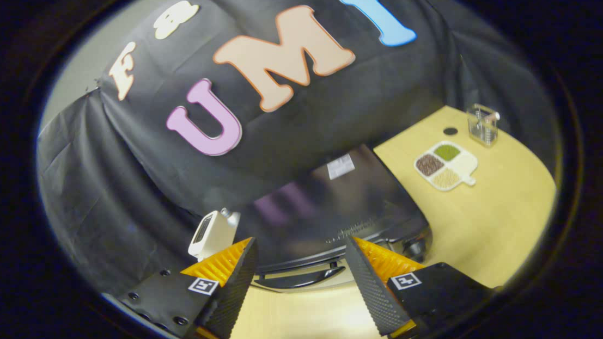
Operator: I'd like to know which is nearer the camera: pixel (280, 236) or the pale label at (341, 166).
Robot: Pixel (280, 236)
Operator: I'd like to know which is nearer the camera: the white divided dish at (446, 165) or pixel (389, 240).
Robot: Pixel (389, 240)
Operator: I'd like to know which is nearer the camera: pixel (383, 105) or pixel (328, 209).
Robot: Pixel (328, 209)
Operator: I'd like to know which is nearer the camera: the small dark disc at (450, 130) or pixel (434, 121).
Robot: The small dark disc at (450, 130)
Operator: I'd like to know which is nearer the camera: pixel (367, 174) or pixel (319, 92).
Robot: Pixel (367, 174)
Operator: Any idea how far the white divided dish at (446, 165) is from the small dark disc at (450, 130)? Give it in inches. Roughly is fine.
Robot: ~8 inches
